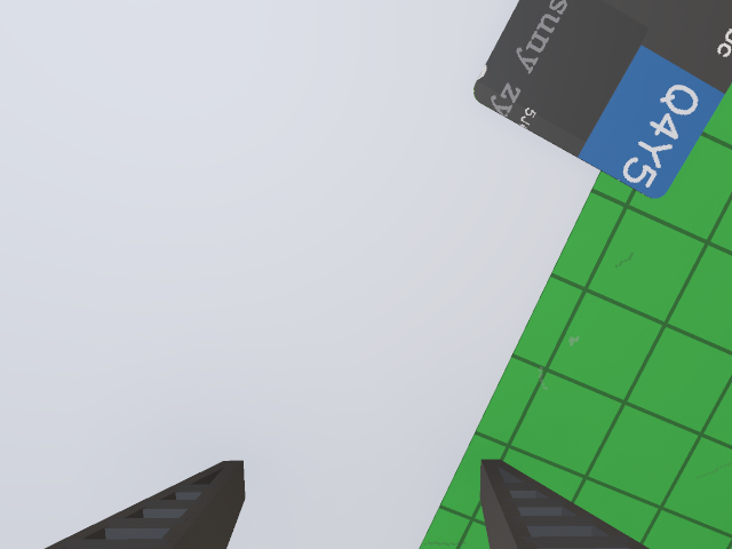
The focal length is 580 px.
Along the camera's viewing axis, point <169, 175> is 14.5 centimetres out.
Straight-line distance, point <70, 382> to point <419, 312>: 9.2 centimetres.
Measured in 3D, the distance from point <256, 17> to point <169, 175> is 4.3 centimetres.
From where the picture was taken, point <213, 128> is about 14.2 centimetres away.
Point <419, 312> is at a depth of 14.7 centimetres.
